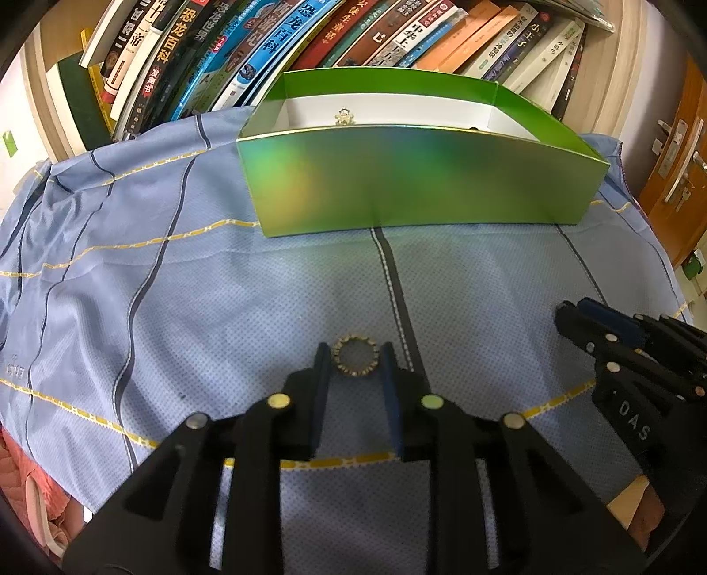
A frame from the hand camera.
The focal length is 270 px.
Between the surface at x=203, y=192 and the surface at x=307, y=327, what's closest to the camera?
surface at x=307, y=327
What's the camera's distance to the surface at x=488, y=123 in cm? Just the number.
29.2
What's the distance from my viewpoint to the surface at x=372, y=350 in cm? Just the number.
13.1
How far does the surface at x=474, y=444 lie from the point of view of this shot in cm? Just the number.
6.2
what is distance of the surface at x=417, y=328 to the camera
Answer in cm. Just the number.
13.8
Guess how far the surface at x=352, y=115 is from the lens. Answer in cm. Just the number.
26.8
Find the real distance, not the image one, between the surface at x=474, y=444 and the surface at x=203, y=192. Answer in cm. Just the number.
25.8
